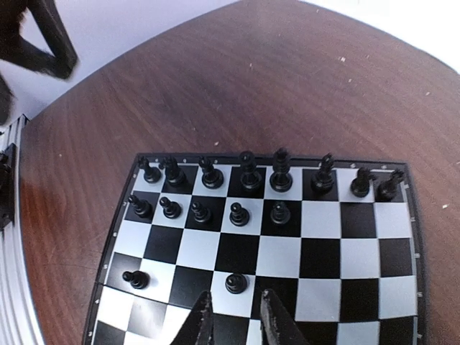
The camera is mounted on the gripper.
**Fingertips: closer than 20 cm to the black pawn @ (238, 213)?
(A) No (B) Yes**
(B) Yes

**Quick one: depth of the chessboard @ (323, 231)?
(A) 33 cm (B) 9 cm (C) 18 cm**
(C) 18 cm

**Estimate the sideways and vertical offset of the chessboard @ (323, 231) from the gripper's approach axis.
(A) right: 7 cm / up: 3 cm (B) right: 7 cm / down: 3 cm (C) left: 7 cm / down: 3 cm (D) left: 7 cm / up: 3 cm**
(B) right: 7 cm / down: 3 cm

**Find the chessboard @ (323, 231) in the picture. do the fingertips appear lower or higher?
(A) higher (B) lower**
(B) lower

